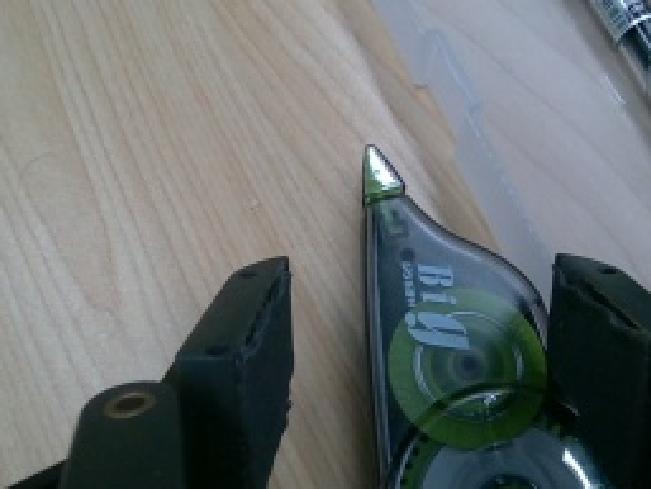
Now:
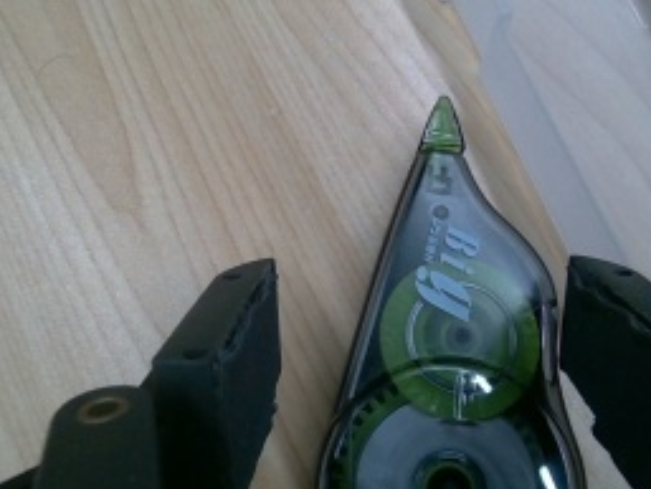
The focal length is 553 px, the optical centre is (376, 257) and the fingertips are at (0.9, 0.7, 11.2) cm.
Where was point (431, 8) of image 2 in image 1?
[408, 94]
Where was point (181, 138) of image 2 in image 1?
[160, 233]
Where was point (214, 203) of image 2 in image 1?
[192, 299]
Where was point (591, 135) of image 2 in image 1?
[570, 216]
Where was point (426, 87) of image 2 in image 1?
[403, 172]
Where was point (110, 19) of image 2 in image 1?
[94, 116]
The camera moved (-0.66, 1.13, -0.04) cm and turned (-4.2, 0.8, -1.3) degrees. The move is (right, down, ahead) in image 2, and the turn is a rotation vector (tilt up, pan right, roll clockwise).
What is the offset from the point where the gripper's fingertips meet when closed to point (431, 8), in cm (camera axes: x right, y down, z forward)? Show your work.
Match in image 1: (408, 94)
Lens distortion: small
Corrected for the turn = (408, 94) rotated by (4.2, -0.8, 1.3) degrees = (405, 50)
Disparity in y = 50 − 8 = 42 px
Pixels from centre = 50 − 257 = -207 px
Depth = (focal length × move down − pixels from centre × move ahead) / disparity = (553 × 1.13 − (-207) × (-0.04)) / 42 = (624.89 − 8.28) / 42 = 616.61 / 42 = 14.7 cm
Right of the camera = (x − centre x) × depth / focal length = (431 − 376) × 14.7 / 553 = 1.5 cm
Down from the camera = (y − centre y) × depth / focal length = (8 − 257) × 14.7 / 553 = -6.6 cm
Offset = (right, down, depth) − fingertips = (1.5, -6.6, 14.7) − (0.9, 0.7, 11.2) = (0.6, -7.3, 3.5) cm
Between the fingers? no
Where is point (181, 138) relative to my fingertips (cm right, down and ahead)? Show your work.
Match in image 1: (160, 233)
Lens distortion: small
Corrected for the turn = (160, 233) rotated by (4.2, -0.8, 1.3) degrees = (151, 187)
Disparity in y = 187 − 138 = 49 px
Pixels from centre = 187 − 257 = -70 px
Depth = (focal length × move down − pixels from centre × move ahead) / disparity = (553 × 1.13 − (-70) × (-0.04)) / 49 = (624.89 − 2.8) / 49 = 622.09 / 49 = 12.7 cm
Right of the camera = (x − centre x) × depth / focal length = (181 − 376) × 12.7 / 553 = -4.5 cm
Down from the camera = (y − centre y) × depth / focal length = (138 − 257) × 12.7 / 553 = -2.7 cm
Offset = (right, down, depth) − fingertips = (-4.5, -2.7, 12.7) − (0.9, 0.7, 11.2) = (-5.4, -3.4, 1.5) cm
Between the fingers? no
